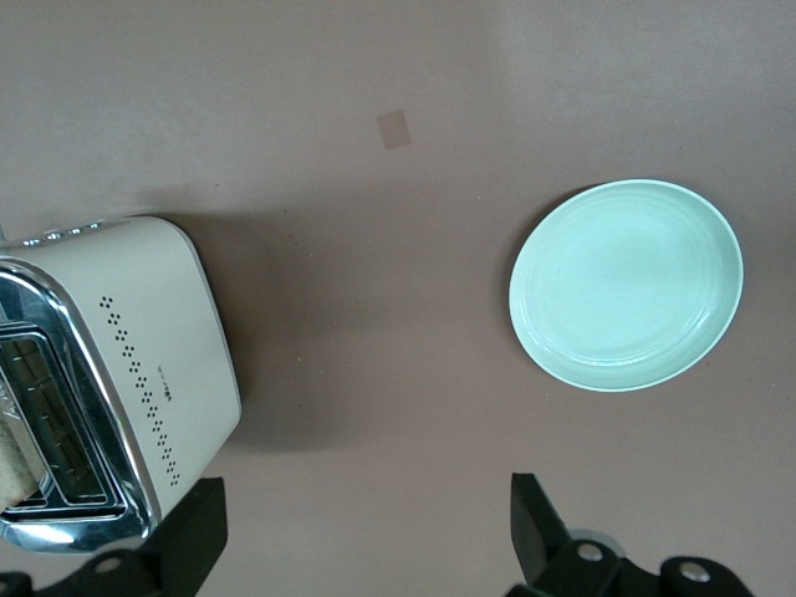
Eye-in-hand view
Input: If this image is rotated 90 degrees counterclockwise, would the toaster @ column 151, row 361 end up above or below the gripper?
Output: below
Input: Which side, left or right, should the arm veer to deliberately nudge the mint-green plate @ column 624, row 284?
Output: right
